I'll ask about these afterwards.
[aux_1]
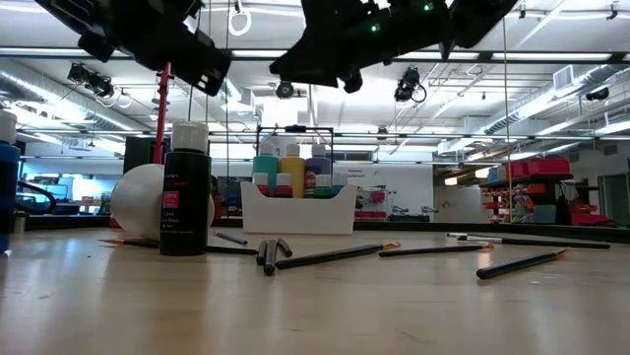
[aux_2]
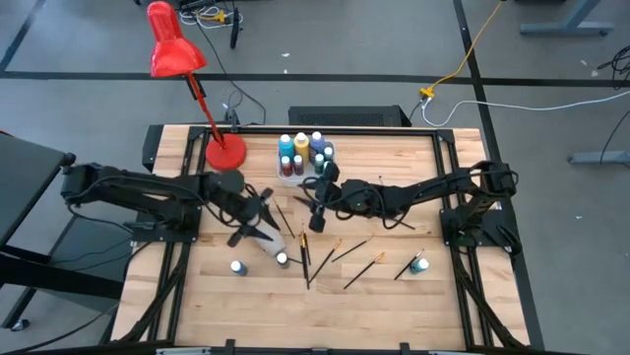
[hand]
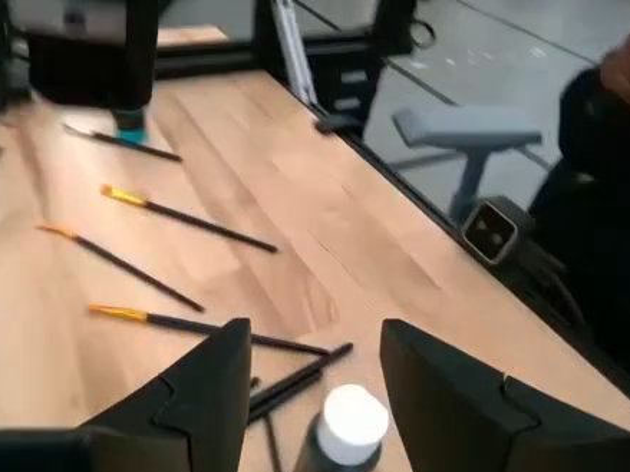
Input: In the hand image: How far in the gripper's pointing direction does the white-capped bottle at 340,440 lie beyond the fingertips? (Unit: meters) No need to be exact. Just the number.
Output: 0.05
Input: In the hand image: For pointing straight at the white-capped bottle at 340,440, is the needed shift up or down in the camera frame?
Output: down
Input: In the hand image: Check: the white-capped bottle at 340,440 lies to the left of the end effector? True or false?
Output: False
